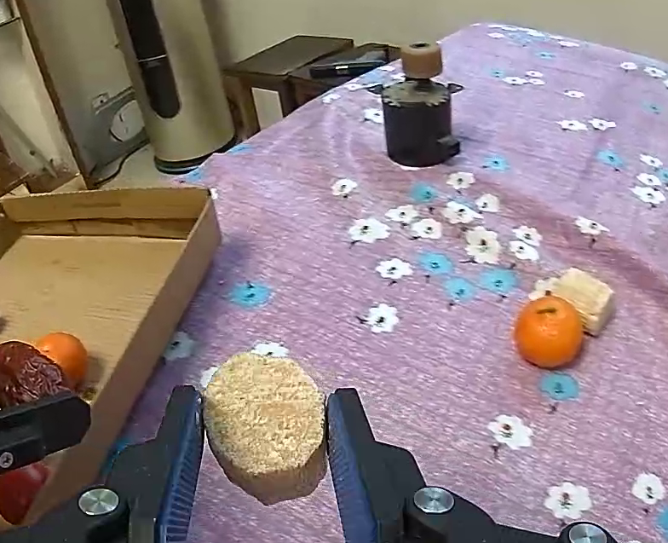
From this vantage point, how far off is the spot at pixel column 60, row 69?
Options: 3927 millimeters | 1802 millimeters
-> 1802 millimeters
What's the depth of the spot at pixel column 410, row 401 in this frame?
Options: 513 millimeters | 735 millimeters | 249 millimeters | 357 millimeters
-> 249 millimeters
closest to cam between the spot at pixel column 287, row 59 and the spot at pixel column 303, row 409?
Options: the spot at pixel column 287, row 59 | the spot at pixel column 303, row 409
-> the spot at pixel column 303, row 409
